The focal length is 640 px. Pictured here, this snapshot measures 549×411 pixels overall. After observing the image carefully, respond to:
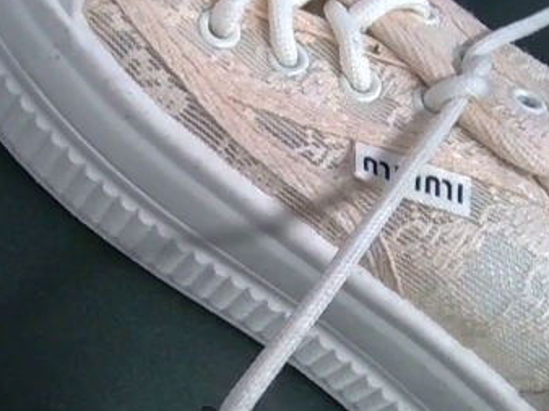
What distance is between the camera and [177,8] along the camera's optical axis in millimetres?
127

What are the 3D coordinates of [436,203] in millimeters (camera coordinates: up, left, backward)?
(0, -30, -124)

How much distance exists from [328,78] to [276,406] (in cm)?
7.9

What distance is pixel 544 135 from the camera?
0.133m

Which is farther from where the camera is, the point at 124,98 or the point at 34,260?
the point at 34,260

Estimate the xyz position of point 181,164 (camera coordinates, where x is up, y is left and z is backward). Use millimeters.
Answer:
(8, 18, -124)

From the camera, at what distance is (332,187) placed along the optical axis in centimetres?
12.4

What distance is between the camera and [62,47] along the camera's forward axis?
0.396 ft

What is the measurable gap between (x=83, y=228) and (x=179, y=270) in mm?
27

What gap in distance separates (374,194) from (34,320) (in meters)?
0.078

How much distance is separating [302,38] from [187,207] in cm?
4.3

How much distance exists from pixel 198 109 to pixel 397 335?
0.195ft

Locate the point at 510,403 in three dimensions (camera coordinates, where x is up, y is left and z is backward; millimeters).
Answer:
(-40, -47, -130)

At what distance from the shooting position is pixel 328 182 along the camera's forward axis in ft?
0.408

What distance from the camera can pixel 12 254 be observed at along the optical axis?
0.139m

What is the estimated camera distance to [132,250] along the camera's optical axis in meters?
0.145

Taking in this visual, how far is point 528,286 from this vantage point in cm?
12.4

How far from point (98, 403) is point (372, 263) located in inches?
2.64

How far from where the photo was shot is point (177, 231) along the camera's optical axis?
13.4 cm
